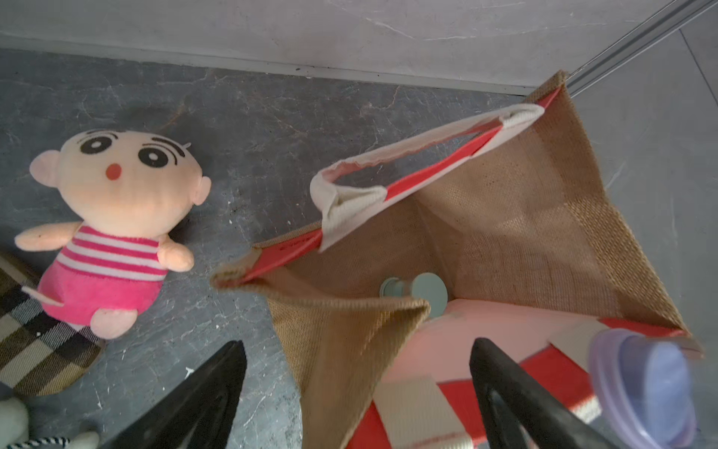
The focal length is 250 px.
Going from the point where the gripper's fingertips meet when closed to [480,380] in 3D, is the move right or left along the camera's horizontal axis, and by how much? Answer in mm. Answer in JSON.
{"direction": "right", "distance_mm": 42}

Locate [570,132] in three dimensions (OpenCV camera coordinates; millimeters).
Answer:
(153, -56, 180)

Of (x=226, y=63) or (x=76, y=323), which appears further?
(x=226, y=63)

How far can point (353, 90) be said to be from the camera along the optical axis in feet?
1.394

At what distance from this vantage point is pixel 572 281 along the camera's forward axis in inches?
8.02

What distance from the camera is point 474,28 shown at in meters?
0.416

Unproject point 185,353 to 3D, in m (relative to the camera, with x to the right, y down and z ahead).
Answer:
(-0.193, 0.144, 0.279)

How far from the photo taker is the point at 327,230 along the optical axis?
0.111 m

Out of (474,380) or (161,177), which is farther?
(161,177)

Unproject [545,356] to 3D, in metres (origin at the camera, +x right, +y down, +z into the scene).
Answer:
(0.124, 0.087, 0.165)

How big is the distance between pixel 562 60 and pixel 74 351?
853mm

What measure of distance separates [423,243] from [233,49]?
1.264 ft

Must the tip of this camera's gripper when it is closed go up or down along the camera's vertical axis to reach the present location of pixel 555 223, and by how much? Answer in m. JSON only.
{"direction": "up", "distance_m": 0.044}

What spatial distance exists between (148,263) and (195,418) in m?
0.240

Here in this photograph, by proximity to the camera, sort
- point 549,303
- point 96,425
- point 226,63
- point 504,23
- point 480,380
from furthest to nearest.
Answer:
point 504,23, point 226,63, point 96,425, point 549,303, point 480,380

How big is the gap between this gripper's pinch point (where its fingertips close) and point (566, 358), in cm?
15.1

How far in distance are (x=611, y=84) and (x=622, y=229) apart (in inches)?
22.78

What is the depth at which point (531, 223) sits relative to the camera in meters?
0.223

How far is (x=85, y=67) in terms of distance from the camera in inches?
12.40

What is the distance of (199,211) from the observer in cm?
31.4

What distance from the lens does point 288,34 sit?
1.193 feet

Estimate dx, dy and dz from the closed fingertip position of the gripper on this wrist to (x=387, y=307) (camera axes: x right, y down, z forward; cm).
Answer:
(1.4, -0.9, 2.6)

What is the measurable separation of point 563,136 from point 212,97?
40.5 centimetres

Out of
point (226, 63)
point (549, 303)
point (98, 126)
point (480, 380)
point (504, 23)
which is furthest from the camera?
point (504, 23)

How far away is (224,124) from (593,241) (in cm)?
41.7

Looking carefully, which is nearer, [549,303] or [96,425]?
[549,303]

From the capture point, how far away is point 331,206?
111 millimetres
